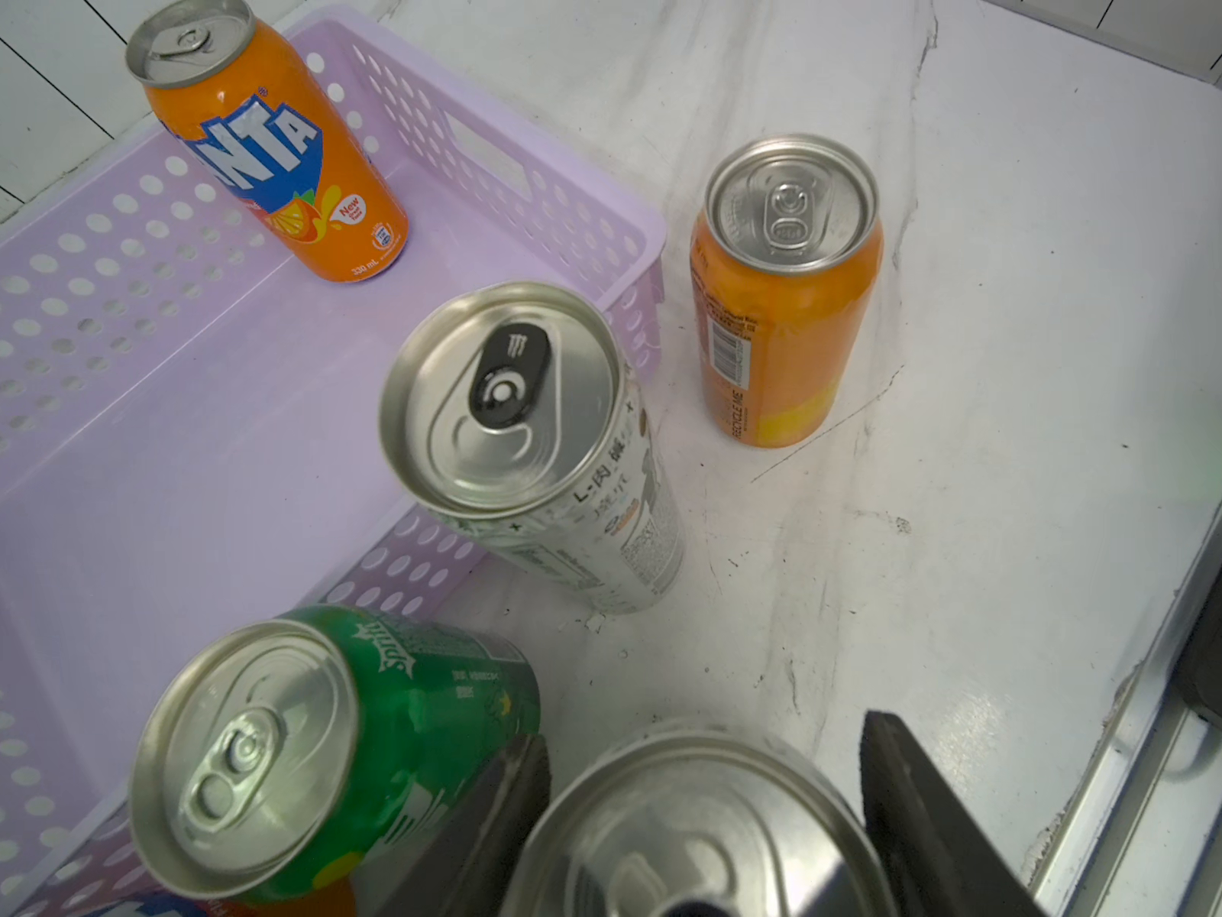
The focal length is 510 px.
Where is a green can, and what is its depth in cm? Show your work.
Position in the image: (325, 746)
Edges: (271, 620), (377, 858)
Apparent size = sqrt((377 - 271)^2 + (858 - 620)^2) = 261 px
True size ≈ 5.9 cm
Distance = focal length * true size / apparent size = 510 * 5.9 / 261 = 11.5 cm
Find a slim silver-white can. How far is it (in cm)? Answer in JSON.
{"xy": [515, 413], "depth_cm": 10.3}
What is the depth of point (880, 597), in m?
0.22
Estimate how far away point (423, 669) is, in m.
0.14
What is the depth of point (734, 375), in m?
0.19
